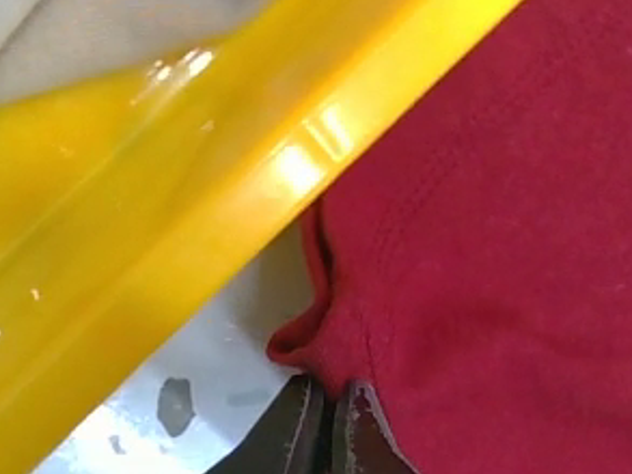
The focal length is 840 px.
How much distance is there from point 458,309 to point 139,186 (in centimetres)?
8.4

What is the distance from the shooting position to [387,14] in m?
0.12

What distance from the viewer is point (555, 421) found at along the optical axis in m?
0.22

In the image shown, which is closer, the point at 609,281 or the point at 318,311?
the point at 318,311

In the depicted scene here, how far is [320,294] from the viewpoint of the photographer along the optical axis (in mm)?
180

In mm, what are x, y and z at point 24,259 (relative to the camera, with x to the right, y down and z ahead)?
(-55, 4, 164)

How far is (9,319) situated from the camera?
156 millimetres

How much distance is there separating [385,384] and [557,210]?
62 millimetres

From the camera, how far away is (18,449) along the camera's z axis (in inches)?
4.56

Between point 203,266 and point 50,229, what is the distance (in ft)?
0.19

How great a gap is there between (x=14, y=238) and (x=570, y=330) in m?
0.14

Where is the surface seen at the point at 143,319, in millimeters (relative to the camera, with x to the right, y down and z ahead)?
(-24, 12, 118)

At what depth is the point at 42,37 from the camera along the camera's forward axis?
152 millimetres

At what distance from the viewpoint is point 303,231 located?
0.19m

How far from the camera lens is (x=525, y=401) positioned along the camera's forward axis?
0.703ft

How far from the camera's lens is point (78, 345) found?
0.12m

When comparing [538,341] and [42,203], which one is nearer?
[42,203]

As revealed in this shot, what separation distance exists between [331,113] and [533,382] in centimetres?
12.1

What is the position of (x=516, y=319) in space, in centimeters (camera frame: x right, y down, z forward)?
(5.1, 2.1, 20.9)
